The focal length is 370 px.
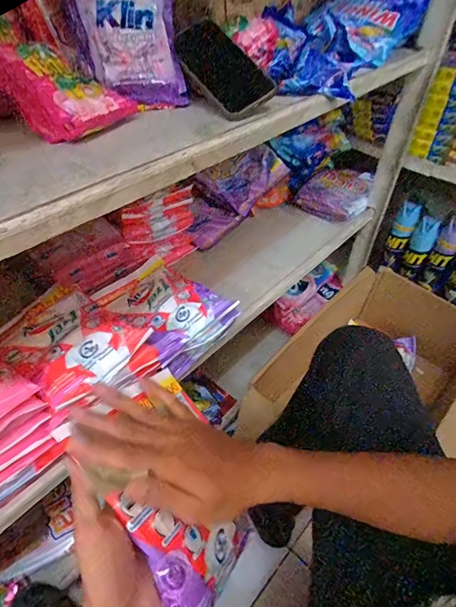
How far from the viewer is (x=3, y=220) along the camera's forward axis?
11.43 inches

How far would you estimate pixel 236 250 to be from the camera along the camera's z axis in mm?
849

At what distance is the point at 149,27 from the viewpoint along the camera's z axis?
0.456m

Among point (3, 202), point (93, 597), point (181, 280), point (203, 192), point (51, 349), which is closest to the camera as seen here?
point (93, 597)

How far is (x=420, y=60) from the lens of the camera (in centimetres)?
71.3

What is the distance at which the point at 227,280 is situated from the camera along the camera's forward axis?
794mm

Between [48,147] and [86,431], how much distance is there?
11.52 inches

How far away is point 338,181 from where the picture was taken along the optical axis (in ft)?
3.309

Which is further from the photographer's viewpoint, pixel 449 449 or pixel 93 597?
pixel 449 449

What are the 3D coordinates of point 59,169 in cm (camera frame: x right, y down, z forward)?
(-16.0, -12.7, 36.2)

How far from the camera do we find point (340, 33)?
23.83 inches

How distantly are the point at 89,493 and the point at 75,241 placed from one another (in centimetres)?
45.6

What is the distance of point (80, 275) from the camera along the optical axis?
62.8 cm

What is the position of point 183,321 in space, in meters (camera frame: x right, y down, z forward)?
(-0.069, 0.029, 0.577)

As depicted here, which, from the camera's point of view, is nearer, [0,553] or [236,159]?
[0,553]

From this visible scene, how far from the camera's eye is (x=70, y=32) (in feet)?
1.496

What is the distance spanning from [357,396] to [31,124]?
1.944 feet

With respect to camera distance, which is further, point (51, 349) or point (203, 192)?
point (203, 192)

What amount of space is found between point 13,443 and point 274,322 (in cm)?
74.7

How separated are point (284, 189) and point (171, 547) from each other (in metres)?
0.840

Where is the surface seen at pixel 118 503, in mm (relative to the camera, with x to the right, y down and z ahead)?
(-87, 160, 290)

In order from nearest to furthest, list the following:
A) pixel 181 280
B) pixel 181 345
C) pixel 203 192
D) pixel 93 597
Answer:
pixel 93 597 < pixel 181 345 < pixel 181 280 < pixel 203 192

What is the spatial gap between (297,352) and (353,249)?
13.27 inches
